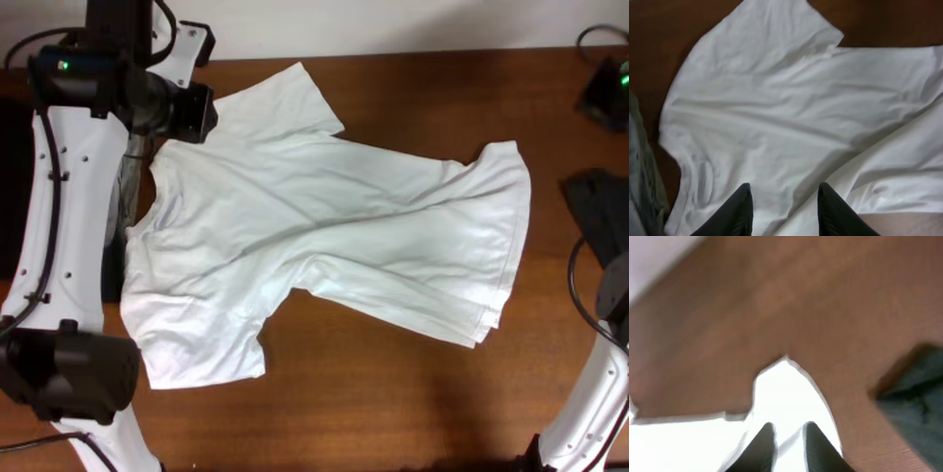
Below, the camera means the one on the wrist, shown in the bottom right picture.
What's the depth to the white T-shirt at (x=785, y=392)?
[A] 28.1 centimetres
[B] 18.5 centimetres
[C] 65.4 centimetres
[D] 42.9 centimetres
A
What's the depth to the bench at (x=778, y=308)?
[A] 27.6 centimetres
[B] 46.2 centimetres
A
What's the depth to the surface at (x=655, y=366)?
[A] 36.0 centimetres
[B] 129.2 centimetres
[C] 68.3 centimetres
A
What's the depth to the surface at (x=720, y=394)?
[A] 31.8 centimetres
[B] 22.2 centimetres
A
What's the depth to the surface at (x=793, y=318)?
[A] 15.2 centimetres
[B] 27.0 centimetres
B
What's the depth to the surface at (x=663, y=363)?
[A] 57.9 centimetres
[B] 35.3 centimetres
B
